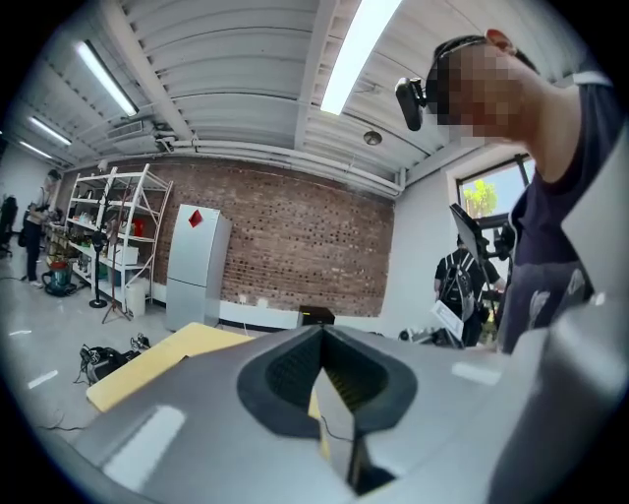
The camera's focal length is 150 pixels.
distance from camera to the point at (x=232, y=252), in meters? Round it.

1.94 meters

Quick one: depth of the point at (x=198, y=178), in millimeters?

1837 millimeters

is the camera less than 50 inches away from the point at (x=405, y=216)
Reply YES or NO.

NO

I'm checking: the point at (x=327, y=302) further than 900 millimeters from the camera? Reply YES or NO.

YES

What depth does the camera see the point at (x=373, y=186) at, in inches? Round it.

84 inches

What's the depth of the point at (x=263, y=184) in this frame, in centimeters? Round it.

206 centimeters

